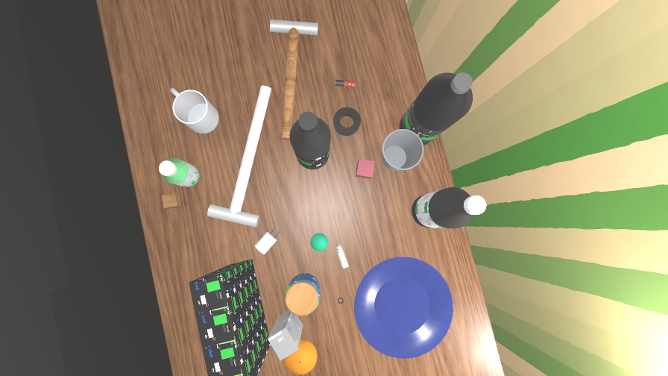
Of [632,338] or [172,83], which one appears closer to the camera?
[632,338]

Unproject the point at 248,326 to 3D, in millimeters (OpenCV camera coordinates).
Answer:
(-153, 248, 741)

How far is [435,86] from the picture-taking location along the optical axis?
2.309ft

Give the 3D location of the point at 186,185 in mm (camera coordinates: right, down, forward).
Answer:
(-322, -6, 903)

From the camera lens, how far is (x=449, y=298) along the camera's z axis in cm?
90.7

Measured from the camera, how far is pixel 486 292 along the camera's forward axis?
1.56m

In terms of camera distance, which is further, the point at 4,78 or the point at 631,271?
the point at 631,271

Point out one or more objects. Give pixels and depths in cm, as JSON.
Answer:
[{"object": "battery", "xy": [345, 83], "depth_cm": 94.9}, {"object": "bottle", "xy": [439, 105], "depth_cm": 70.2}, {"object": "charger", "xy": [265, 242], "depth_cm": 90.1}, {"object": "box", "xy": [285, 334], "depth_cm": 73.7}]

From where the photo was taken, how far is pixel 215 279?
0.64m

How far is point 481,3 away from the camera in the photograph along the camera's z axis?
1.09 metres

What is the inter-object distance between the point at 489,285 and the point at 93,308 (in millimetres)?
1261

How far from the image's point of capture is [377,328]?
0.91 metres

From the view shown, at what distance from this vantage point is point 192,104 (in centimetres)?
93.5

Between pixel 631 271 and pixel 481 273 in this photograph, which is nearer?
pixel 631 271

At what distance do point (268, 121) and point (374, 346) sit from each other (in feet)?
1.82

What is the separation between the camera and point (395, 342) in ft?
2.97

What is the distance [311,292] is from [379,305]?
0.664 feet

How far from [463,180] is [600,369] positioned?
2.428ft
